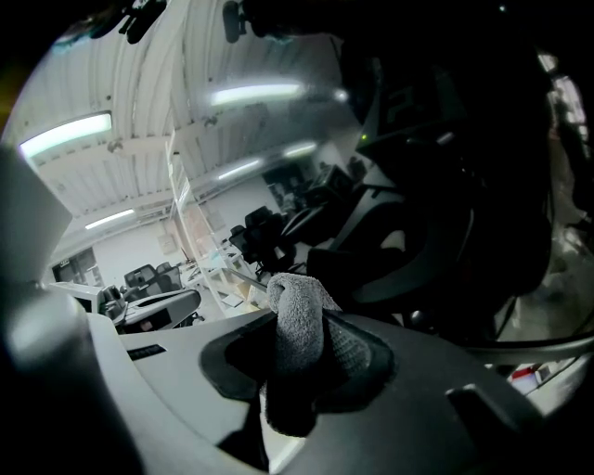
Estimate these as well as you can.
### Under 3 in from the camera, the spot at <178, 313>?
no

